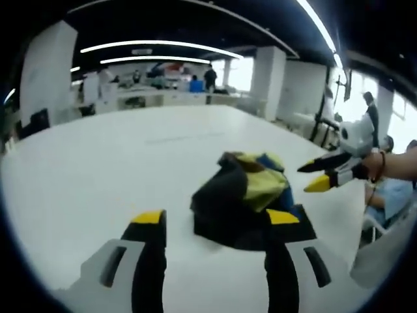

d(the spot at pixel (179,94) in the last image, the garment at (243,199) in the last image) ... 7.7 ft
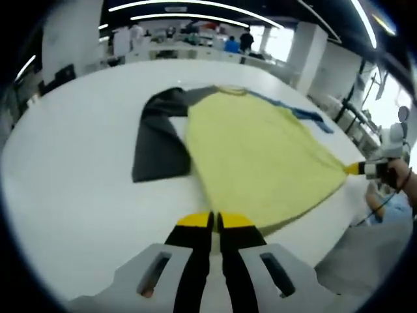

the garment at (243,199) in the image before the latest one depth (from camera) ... 0.5 ft
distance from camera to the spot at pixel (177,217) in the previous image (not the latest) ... 0.6 ft
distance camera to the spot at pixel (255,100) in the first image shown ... 9.4 ft
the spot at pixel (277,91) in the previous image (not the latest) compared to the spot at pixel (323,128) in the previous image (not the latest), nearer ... The spot at pixel (323,128) in the previous image (not the latest)
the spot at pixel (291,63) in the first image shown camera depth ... 12.0 ft
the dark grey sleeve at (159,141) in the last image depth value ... 0.7 ft
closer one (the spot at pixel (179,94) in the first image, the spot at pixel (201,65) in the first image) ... The spot at pixel (179,94) in the first image
